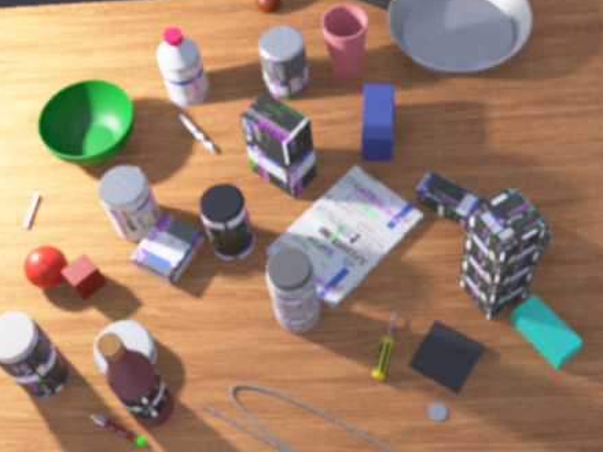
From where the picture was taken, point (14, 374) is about 46.5 inches away.
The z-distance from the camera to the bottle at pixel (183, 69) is 55.9 inches.
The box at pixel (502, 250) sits 43.1 inches from the camera.
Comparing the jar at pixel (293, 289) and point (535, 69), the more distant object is point (535, 69).
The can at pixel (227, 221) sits 49.2 inches from the camera.
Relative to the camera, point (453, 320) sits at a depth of 50.2 inches.
